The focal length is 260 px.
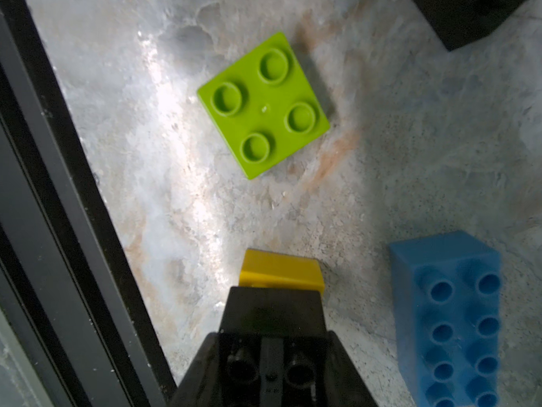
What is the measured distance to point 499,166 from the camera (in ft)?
0.341

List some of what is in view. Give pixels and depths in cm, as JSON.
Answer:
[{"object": "black brick", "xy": [274, 313], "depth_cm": 8.6}, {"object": "yellow brick", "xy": [280, 274], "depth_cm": 10.1}]

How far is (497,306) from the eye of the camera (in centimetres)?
9.8

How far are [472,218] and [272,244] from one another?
0.082m

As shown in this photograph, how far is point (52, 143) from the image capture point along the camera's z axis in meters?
0.100

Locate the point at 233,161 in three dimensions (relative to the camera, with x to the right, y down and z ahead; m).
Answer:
(-0.014, -0.016, 0.103)

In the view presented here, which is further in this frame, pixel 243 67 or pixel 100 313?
pixel 100 313

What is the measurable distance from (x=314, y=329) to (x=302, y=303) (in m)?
0.011

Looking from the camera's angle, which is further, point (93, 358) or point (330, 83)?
point (93, 358)

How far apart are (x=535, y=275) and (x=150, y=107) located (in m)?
0.173

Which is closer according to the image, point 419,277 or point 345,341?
point 419,277

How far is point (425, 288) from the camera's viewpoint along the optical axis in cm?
9.4

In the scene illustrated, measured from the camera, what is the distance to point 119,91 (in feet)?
0.313

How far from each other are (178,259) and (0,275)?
0.266 ft

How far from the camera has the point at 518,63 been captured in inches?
3.67

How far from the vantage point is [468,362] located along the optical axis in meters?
0.105

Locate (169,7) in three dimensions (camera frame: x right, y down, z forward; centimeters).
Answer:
(-3.4, -6.2, 8.7)

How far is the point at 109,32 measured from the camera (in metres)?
0.089
